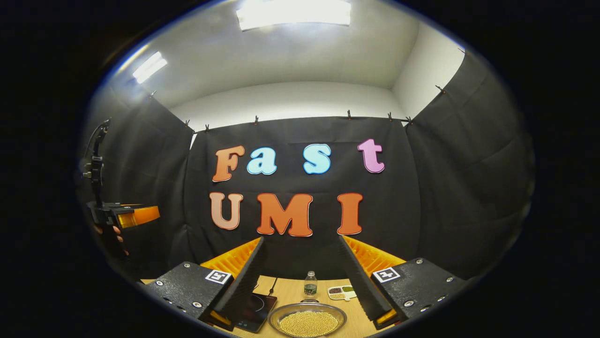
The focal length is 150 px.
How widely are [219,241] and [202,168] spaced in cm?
60.4

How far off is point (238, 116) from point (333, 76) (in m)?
1.932

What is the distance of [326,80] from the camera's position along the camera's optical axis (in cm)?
237.9

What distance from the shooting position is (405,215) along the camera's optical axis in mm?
751

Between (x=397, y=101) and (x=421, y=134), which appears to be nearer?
(x=421, y=134)

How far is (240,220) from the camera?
869 millimetres

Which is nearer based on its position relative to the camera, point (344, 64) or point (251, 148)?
point (251, 148)

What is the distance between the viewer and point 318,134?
3.194ft

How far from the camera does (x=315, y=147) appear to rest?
934 millimetres

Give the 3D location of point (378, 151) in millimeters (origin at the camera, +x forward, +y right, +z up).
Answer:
(881, 508, 156)

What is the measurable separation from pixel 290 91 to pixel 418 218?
2723mm

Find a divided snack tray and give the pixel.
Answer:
(341, 292)

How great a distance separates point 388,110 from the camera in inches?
78.70

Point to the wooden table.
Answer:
[290,293]

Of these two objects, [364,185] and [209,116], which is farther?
[209,116]

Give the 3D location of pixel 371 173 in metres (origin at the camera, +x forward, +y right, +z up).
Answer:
(0.860, 0.435, -0.007)

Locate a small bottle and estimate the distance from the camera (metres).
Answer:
[310,283], 0.459 metres

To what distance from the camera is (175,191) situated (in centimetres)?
78.6

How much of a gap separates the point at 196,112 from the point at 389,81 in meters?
3.601

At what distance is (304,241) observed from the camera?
80.7 centimetres
